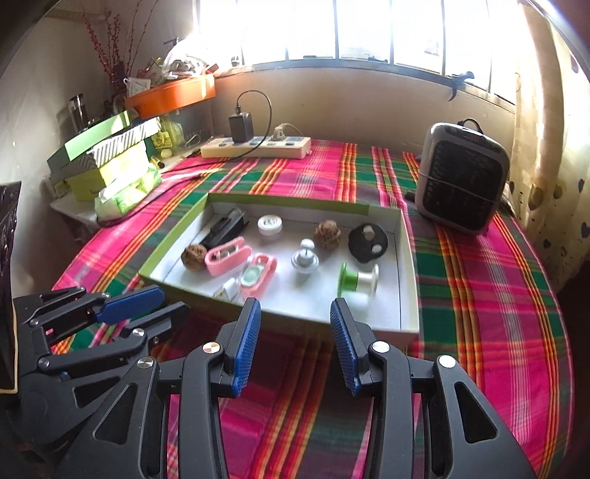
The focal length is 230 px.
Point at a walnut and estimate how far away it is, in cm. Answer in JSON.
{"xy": [326, 237], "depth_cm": 21.7}
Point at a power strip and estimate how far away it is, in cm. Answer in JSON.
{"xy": [294, 147], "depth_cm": 41.2}
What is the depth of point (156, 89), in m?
0.39
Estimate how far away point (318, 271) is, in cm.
21.5
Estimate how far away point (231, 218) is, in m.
0.25
